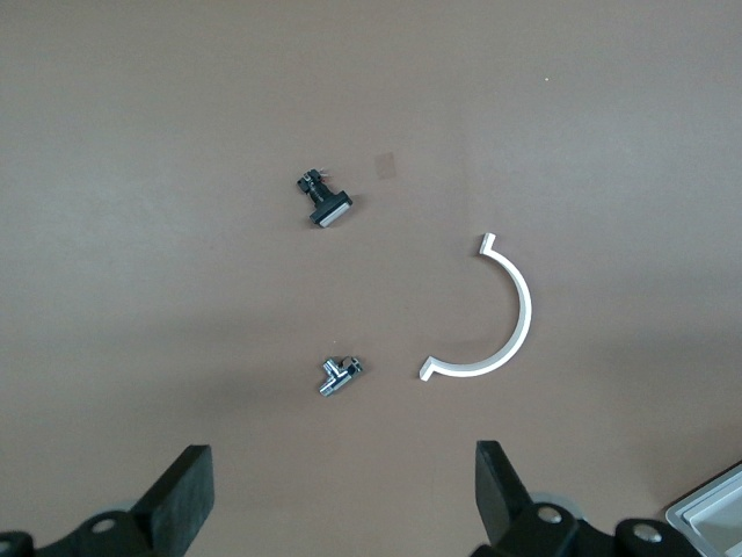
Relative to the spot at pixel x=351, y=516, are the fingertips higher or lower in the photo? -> In the photo, the fingertips appear higher than the spot at pixel x=351, y=516.
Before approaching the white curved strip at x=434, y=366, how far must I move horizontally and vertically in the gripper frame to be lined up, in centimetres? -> Move the gripper 8.2 cm right and 7.2 cm down.
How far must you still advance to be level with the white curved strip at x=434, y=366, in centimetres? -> 38.0 cm forward.
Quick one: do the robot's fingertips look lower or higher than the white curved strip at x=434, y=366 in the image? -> The robot's fingertips are lower in the image.
